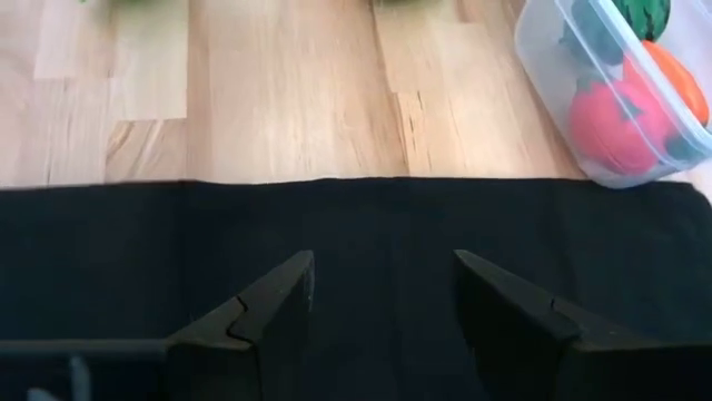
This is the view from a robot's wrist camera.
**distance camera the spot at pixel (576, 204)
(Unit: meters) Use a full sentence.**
The estimated depth of the spot at pixel (576, 204) from the camera is 0.243 m.

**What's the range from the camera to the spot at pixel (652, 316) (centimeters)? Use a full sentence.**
The distance between the lens and the spot at pixel (652, 316) is 22.1 cm.

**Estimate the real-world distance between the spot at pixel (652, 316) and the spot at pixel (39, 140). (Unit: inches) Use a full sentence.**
The actual distance between the spot at pixel (652, 316) and the spot at pixel (39, 140) is close to 15.2 in.

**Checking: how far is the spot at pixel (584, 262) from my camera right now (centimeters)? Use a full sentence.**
The camera sees the spot at pixel (584, 262) at a depth of 22.8 cm.

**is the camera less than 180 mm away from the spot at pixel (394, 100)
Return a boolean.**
false

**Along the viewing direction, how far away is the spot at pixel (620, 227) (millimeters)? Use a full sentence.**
The range from the camera to the spot at pixel (620, 227) is 240 mm.

